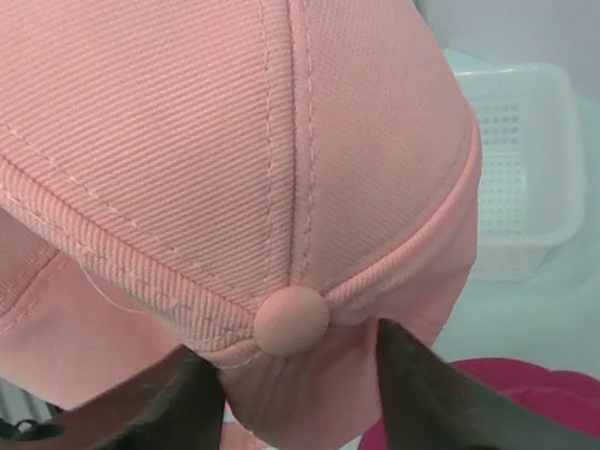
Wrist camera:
Input: At what distance from the camera does the spot at pixel (379, 133) appear?
Output: 4.6 inches
Input: Who is nearer to the camera, the spot at pixel (401, 96) or the white basket at pixel (527, 167)?
Output: The spot at pixel (401, 96)
Input: is the spot at pixel (84, 384) more distant from the lens than the spot at pixel (402, 353)
Output: Yes
Input: Need the closer of the spot at pixel (527, 157) and the spot at pixel (439, 40) to the camera.
Output: The spot at pixel (527, 157)
Input: Report the depth value at the spot at pixel (99, 79).
Output: 3.9 inches
